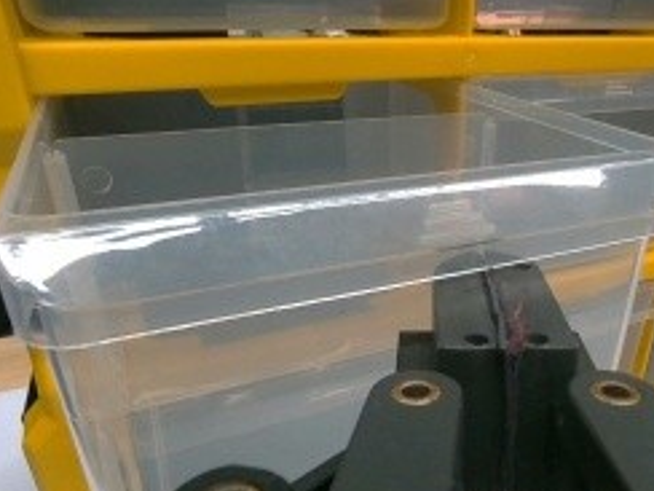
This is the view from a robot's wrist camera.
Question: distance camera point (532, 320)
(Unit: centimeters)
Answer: 8.6 cm

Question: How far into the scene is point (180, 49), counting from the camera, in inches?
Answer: 6.1 in

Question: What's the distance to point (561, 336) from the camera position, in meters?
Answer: 0.081 m

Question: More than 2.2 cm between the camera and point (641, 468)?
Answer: yes

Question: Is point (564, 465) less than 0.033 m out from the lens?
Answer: no

